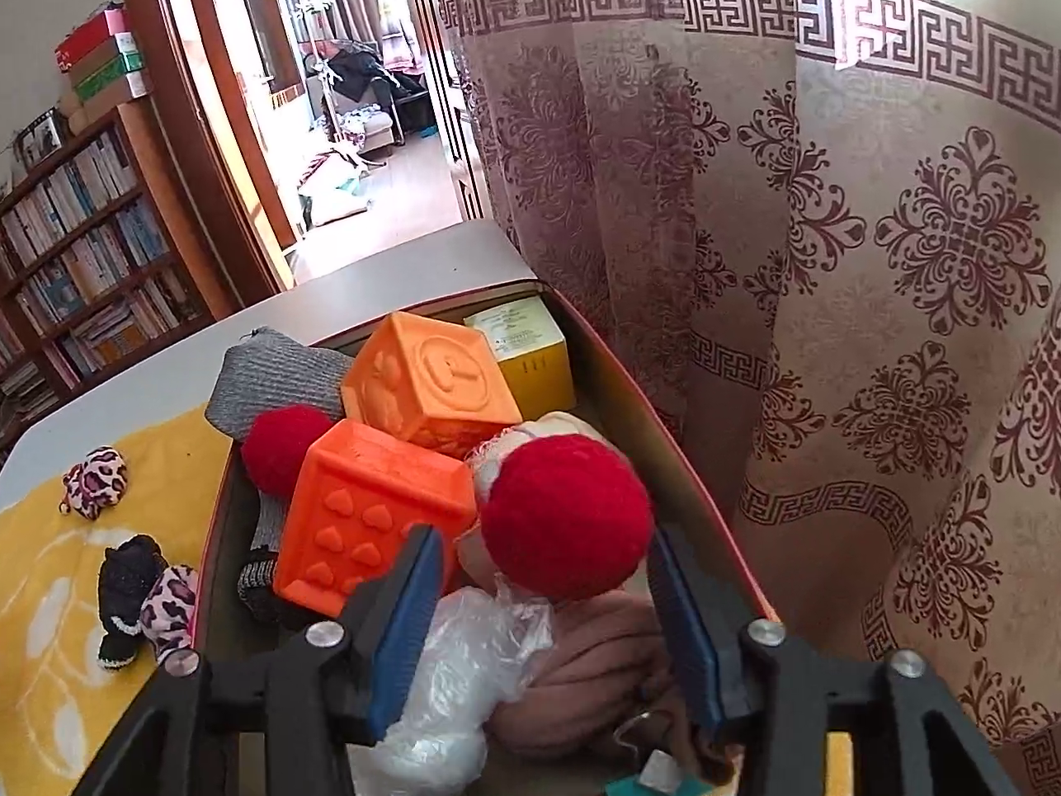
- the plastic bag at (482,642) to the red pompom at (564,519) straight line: 1.4 inches
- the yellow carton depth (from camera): 9.6 inches
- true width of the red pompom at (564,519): 1.5 inches
